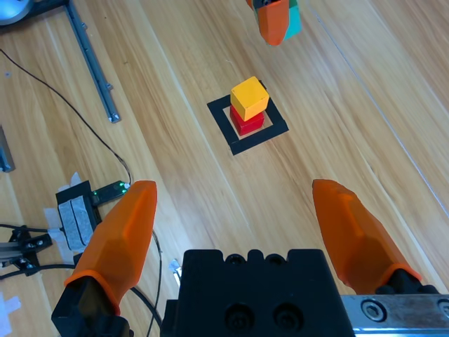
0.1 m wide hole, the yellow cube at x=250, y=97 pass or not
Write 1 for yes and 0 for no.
1

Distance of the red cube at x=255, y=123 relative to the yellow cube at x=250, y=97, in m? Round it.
0.06 m.

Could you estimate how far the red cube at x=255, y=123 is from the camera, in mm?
429 mm.

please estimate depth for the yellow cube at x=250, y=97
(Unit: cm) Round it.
38 cm.

